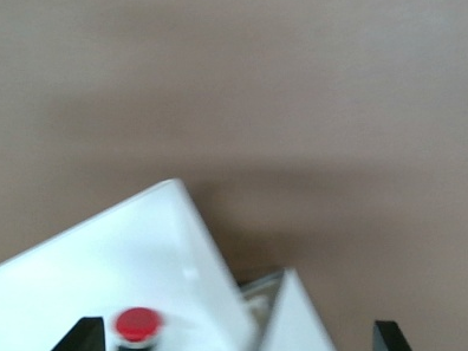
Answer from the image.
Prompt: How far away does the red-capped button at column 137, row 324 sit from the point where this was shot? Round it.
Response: Roughly 37 centimetres.

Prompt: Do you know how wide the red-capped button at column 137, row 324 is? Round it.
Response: Looks like 4 centimetres.

